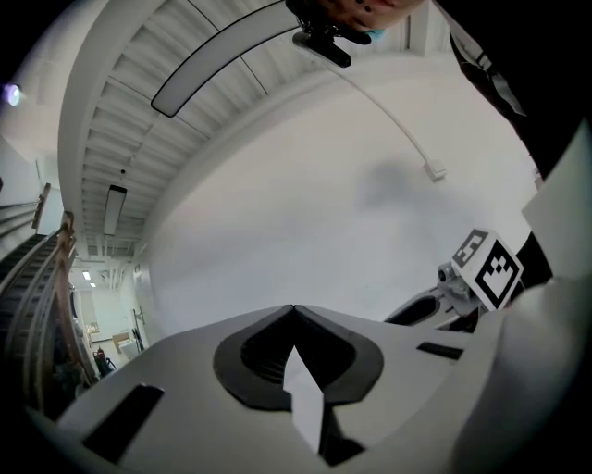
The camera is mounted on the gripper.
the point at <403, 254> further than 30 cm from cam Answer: Yes
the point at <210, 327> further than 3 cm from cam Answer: Yes
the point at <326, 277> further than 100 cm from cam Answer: No
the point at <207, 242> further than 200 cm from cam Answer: No
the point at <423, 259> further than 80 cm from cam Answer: No
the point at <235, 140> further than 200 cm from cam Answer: No
